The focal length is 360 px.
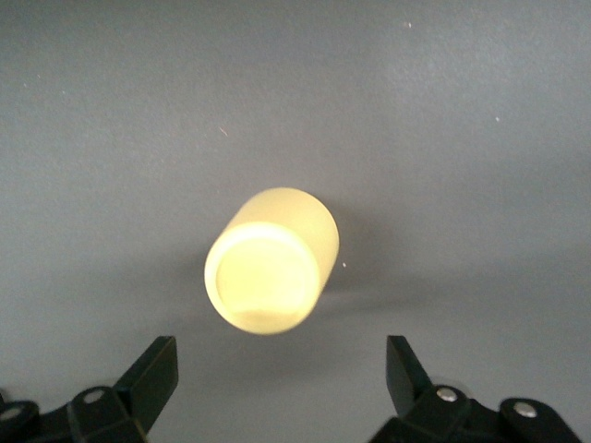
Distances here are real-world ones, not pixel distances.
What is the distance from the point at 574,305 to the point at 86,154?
0.358 m

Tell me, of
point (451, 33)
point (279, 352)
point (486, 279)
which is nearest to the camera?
point (451, 33)

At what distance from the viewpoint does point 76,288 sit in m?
0.270

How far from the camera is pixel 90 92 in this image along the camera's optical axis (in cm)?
24.4

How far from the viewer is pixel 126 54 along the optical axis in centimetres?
23.7

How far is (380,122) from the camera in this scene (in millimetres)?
233

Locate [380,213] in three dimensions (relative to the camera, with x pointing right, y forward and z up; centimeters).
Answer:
(5.7, 24.4, 0.6)

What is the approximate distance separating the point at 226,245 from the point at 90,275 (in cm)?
15.9

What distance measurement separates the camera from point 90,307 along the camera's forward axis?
27.3cm

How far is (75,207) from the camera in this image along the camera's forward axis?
0.259 meters

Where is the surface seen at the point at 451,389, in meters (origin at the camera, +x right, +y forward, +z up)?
(0.046, 0.106, -0.050)

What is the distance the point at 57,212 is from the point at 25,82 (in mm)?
92

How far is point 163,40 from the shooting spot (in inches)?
9.21

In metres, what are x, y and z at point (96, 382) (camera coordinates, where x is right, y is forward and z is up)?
(-0.162, 0.284, -0.128)

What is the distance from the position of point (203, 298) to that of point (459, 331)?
0.187m

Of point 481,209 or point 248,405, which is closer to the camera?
point 481,209

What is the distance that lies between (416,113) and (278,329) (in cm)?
16.1

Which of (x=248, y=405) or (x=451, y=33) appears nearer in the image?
(x=451, y=33)

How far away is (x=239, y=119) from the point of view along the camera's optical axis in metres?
0.240

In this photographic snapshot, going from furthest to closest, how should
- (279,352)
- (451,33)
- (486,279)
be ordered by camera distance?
(279,352)
(486,279)
(451,33)

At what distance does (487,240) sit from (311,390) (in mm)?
169

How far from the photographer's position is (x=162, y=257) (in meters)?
0.261

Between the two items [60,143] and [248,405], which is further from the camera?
[248,405]
